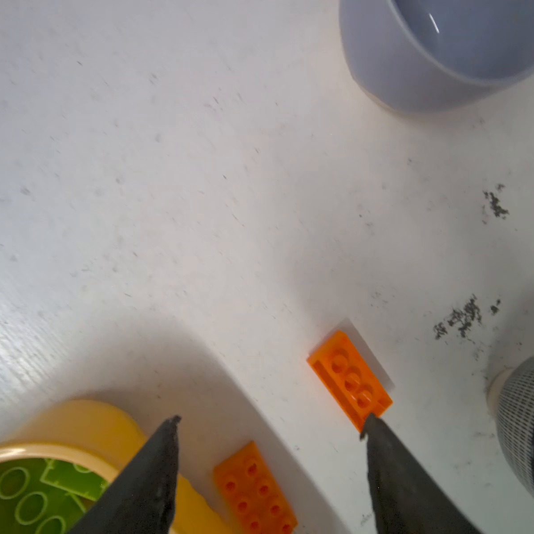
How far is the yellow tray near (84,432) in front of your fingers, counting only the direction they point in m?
About 0.026 m, forward only.

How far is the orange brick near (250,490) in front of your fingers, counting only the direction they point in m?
About 0.051 m, forward only.

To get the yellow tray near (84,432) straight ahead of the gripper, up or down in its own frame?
For pointing at the yellow tray near (84,432), the required vertical shift in the end effector's frame is down.

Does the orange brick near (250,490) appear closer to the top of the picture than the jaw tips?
No.

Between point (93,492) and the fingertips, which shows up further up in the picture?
The fingertips are further up in the picture.

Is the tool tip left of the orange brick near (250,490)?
no

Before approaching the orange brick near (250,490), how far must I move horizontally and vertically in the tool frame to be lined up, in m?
You'd move 0.015 m to the left and 0.127 m down.

